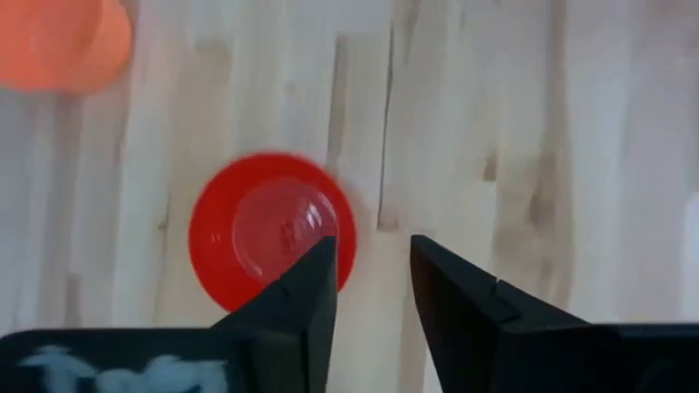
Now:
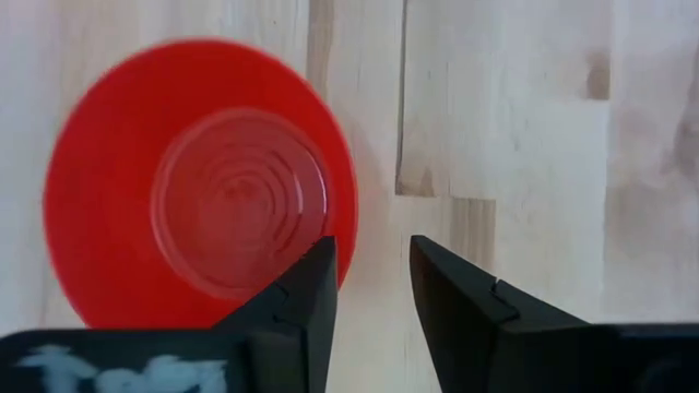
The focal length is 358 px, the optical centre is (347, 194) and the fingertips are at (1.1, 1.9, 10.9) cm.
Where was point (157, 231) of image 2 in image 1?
[236, 248]
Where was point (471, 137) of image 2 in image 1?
[421, 198]
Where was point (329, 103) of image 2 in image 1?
[338, 177]
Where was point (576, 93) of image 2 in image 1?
[478, 176]
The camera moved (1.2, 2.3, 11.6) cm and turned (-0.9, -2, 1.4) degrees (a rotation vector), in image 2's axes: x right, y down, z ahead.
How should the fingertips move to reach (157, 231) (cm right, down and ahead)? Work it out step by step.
Match in image 1: (236, 248)
Lens distortion: small
Without the rotation = (236, 248) rotated by (0.9, 2, -1.4) degrees = (251, 244)
Parallax in x = 251 − 157 = 94 px
Pixels from centre = 251 − 347 = -96 px
Depth = (focal length × move right − pixels from centre × move ahead) / parallax = (358 × 1.2 − (-96) × 11.6) / 94 = (429.6 − (-1113.6)) / 94 = 1543.2 / 94 = 16.4 cm
Right of the camera = (x − centre x) × depth / focal length = (157 − 347) × 16.4 / 358 = -8.7 cm
Down from the camera = (y − centre y) × depth / focal length = (231 − 194) × 16.4 / 358 = 1.7 cm
Offset = (right, down, depth) − fingertips = (-8.7, 1.7, 16.4) − (1.1, 1.9, 10.9) = (-9.8, -0.2, 5.5) cm
Would the fingertips close on that exact spot? no
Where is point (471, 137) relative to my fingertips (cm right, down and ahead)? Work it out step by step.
Match in image 1: (421, 198)
Lens distortion: small
Without the rotation = (421, 198) rotated by (0.9, 2, -1.4) degrees = (434, 190)
Parallax in y = 190 − 137 = 53 px
Pixels from centre = 190 − 194 = -4 px
Depth = (focal length × move down − pixels from centre × move ahead) / parallax = (358 × 2.3 − (-4) × 11.6) / 53 = (823.4 − (-46.4)) / 53 = 869.8 / 53 = 16.4 cm
Right of the camera = (x − centre x) × depth / focal length = (471 − 347) × 16.4 / 358 = 5.7 cm
Down from the camera = (y − centre y) × depth / focal length = (137 − 194) × 16.4 / 358 = -2.6 cm
Offset = (right, down, depth) − fingertips = (5.7, -2.6, 16.4) − (1.1, 1.9, 10.9) = (4.6, -4.5, 5.5) cm
Would the fingertips close on that exact spot? no
